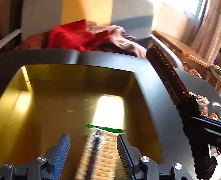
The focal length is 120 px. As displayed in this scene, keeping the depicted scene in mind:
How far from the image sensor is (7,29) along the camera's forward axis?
2.732 ft

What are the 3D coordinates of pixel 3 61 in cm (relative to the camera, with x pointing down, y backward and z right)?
(-13.2, -31.7, -41.0)

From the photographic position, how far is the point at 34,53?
0.375 metres

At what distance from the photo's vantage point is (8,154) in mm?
122

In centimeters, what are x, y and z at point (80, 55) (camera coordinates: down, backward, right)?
(-12.4, -40.1, -10.4)

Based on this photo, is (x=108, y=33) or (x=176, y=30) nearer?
(x=108, y=33)

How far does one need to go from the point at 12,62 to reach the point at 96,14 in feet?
2.339

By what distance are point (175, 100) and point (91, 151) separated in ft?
0.403

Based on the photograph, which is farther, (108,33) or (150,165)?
(108,33)

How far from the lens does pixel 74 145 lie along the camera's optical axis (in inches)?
6.83

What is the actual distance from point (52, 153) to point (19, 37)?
113.4 centimetres

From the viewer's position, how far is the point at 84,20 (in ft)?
2.296

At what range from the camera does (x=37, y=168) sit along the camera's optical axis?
5.2cm

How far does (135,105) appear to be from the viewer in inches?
9.77

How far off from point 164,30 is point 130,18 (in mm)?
655

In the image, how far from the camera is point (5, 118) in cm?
15.5

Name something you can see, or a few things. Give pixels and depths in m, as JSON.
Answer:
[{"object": "gold tin", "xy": [5, 109], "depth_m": 0.158}, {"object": "green-edged cracker packet", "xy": [97, 161], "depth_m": 0.136}]

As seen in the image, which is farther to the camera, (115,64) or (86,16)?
(86,16)
